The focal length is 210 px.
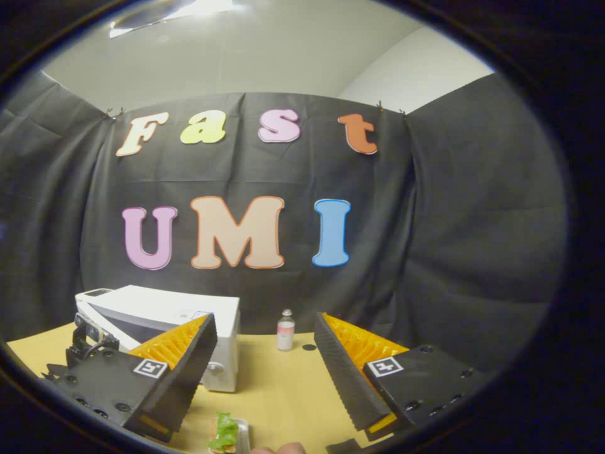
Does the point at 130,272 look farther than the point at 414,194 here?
No

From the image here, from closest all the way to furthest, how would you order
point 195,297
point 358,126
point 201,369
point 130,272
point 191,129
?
point 201,369
point 195,297
point 130,272
point 191,129
point 358,126

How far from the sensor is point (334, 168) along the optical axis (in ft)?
2.937

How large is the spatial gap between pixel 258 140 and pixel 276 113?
0.219 meters

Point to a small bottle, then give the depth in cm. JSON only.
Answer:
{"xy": [285, 330], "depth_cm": 64.8}

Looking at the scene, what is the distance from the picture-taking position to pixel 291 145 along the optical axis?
864 millimetres

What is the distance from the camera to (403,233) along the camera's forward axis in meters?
0.937

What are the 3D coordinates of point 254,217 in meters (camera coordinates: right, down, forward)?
(-0.195, -0.046, 0.803)

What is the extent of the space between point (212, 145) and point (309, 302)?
91.2 centimetres

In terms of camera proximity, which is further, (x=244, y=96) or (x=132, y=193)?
(x=244, y=96)

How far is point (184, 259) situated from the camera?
2.371 ft

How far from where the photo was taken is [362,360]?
0.268 ft

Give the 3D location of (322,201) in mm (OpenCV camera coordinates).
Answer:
(91, -125, 873)

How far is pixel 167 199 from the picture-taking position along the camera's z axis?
0.719 meters

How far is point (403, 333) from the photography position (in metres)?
0.810

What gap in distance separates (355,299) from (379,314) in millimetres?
207

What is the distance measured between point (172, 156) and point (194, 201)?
11.24 inches

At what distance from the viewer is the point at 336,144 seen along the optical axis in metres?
0.912
